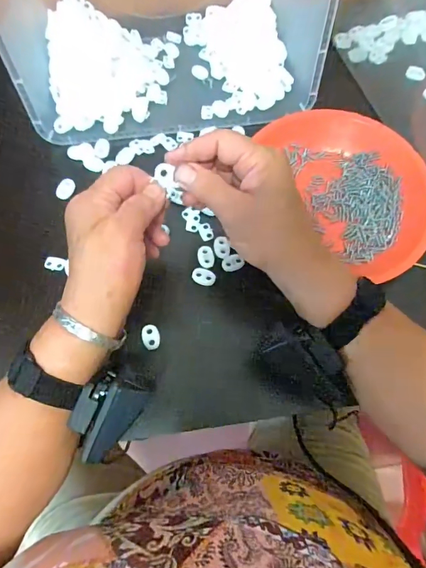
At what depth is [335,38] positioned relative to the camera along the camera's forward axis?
462mm

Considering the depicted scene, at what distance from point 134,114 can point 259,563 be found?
414 millimetres

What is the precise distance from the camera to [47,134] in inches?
16.06

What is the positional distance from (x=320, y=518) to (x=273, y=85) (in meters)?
0.418

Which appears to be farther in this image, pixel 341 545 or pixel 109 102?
pixel 109 102

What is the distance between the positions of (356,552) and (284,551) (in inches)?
1.69

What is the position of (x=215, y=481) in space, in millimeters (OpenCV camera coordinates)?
(2, 172, 336)

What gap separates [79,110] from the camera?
418 millimetres

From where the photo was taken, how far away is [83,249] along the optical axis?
0.823 feet

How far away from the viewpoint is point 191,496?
327 millimetres

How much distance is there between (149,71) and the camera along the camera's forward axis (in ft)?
1.449

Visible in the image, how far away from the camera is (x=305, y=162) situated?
411 millimetres

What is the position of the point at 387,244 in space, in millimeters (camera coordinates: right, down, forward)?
(171, -38, 375)

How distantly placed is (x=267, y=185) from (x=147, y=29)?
0.334m

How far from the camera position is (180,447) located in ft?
2.463

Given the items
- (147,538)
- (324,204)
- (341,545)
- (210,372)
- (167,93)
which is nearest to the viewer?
(341,545)

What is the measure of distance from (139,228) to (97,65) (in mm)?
280

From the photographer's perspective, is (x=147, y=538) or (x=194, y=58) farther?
(x=194, y=58)

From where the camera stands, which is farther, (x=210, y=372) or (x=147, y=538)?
(x=210, y=372)

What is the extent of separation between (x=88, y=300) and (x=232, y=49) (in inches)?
14.25

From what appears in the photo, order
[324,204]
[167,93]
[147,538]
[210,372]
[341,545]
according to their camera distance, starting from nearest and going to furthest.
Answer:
[341,545]
[147,538]
[210,372]
[324,204]
[167,93]

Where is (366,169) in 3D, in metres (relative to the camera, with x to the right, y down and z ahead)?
(0.162, -0.120, 0.405)

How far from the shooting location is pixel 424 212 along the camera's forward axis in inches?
14.58
